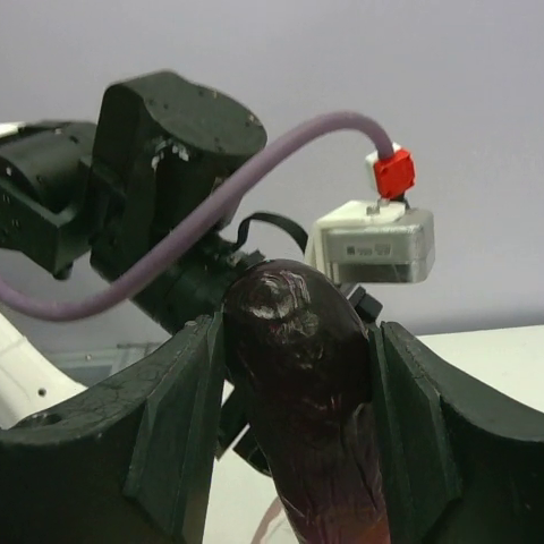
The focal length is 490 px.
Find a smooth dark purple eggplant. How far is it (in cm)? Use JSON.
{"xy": [296, 340], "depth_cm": 13.2}
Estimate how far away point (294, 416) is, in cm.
13.5
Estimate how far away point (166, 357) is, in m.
0.109
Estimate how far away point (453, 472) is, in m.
0.078
